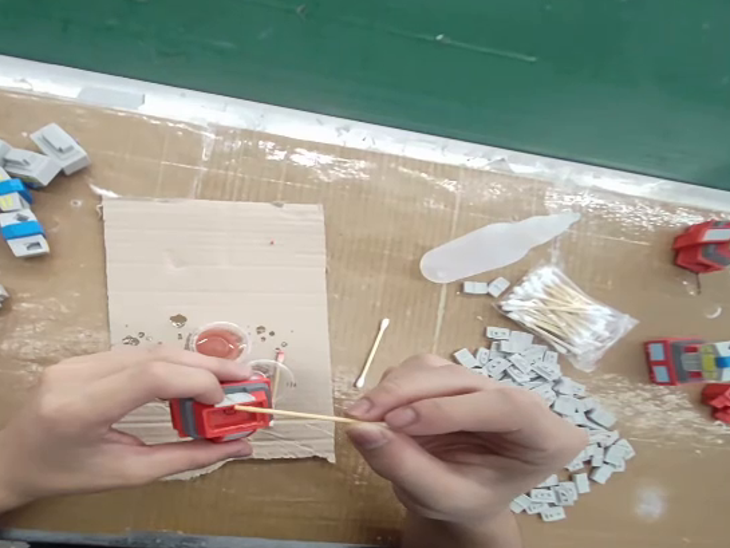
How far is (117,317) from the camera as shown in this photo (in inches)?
9.75

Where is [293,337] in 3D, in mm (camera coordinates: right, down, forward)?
(-47, 56, 295)

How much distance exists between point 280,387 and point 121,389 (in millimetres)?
161

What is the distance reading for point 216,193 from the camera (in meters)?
0.312

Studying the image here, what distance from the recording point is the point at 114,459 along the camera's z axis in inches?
5.39

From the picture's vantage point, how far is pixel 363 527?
27.5cm

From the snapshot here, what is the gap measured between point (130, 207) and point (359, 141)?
0.188 meters

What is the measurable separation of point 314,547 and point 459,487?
18.3 cm

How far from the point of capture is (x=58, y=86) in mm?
291

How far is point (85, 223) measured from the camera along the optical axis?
262mm

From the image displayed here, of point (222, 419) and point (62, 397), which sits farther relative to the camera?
point (222, 419)

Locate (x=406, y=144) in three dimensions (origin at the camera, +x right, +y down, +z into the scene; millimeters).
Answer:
(23, -127, 399)

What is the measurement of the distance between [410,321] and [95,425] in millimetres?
258

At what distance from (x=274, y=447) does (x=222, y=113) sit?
1.057 ft

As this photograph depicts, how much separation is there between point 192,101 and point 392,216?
18.4 cm

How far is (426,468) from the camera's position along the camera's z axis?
0.155 metres

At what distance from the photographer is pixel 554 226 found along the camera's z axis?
290 mm

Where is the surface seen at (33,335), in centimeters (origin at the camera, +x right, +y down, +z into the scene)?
(-21.0, 4.5, 22.2)

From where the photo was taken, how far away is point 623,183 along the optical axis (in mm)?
476
